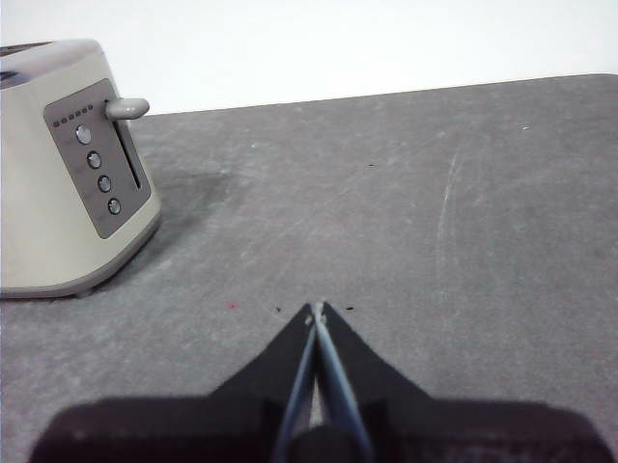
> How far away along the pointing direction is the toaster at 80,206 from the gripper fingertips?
Approximately 212 millimeters
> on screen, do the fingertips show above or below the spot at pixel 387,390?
Above
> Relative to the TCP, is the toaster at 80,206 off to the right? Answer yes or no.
No
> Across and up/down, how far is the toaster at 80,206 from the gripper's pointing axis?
Left 179 millimeters and down 32 millimeters
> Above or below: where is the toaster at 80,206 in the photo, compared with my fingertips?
Above
